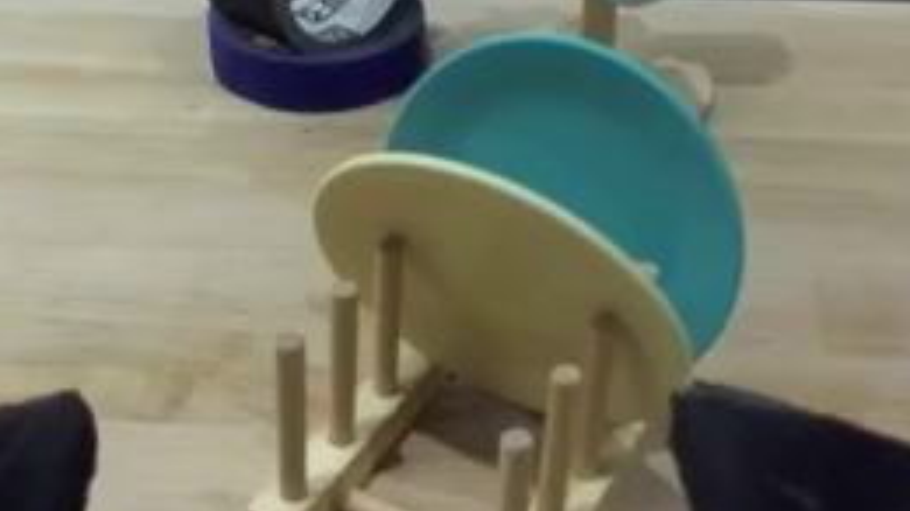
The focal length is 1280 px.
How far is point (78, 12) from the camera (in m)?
0.624
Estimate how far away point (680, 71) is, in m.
0.558
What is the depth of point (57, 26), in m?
0.611
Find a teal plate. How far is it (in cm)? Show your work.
Position in the image: (544, 110)
Opposite edges: (446, 59), (741, 260)
Size in the image = sqrt((741 - 446)^2 + (260 - 59)^2) = 357 px
True size ≈ 10.0 cm
Distance = focal length * true size / size in the image = 1280 * 10.0 / 357 = 35.9 cm
